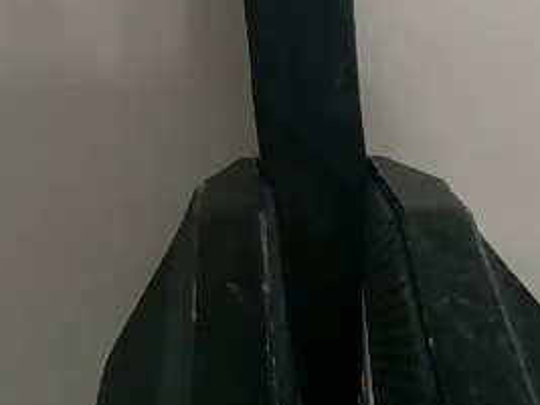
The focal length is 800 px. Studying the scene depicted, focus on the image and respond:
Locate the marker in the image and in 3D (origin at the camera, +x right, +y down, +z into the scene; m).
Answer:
(302, 114), at (0.004, -0.010, 0.091)

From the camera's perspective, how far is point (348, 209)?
0.298 ft

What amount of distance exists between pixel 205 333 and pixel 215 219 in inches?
0.60

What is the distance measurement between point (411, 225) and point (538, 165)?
0.039 m

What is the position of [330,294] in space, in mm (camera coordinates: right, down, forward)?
(7, 10, 90)

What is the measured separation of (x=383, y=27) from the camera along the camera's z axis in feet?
0.347

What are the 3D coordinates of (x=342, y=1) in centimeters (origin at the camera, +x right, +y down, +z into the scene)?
(0.9, -2.4, 9.2)

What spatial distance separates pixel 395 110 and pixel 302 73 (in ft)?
0.063

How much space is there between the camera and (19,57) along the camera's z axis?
0.101 m

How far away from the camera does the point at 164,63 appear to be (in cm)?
10.2

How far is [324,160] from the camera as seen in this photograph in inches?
3.57

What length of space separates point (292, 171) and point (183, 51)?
0.080 ft

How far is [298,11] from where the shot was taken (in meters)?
0.091

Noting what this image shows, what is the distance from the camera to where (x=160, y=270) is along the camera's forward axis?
0.245 ft

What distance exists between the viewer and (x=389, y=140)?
10.5 cm
